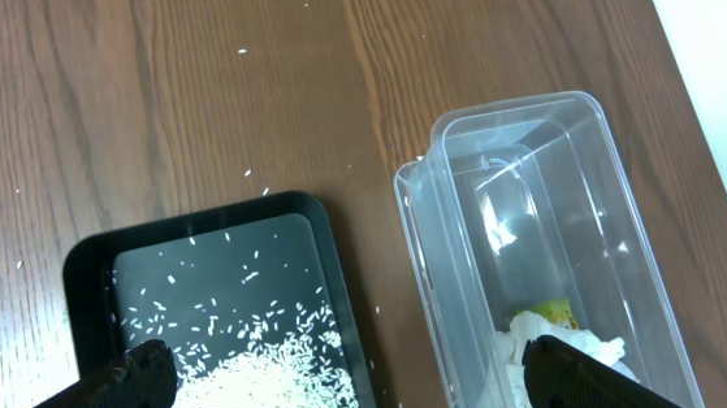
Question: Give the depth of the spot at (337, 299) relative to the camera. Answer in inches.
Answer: Around 13.3 inches

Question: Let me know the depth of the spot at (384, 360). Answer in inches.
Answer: Around 13.5 inches

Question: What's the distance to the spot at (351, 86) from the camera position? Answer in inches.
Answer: Around 15.3 inches

